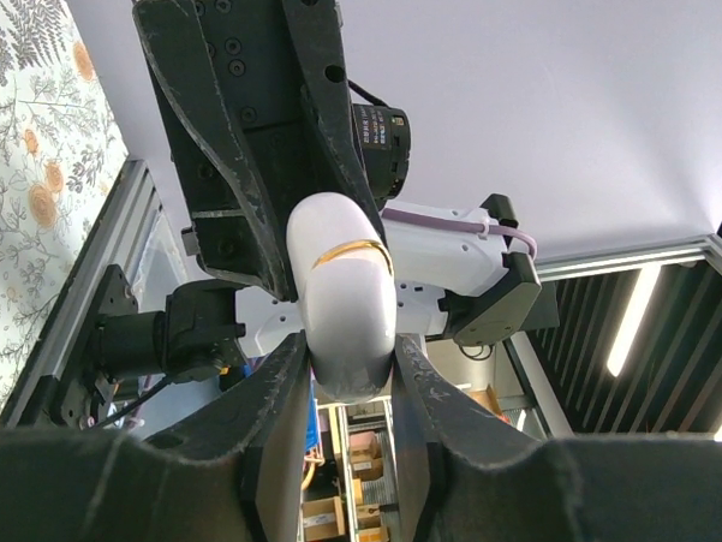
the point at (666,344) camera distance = 124.0 in
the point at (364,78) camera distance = 27.1 in
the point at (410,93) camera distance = 27.7 in
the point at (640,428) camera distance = 140.6 in
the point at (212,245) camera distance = 7.8 in
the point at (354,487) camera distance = 160.0 in
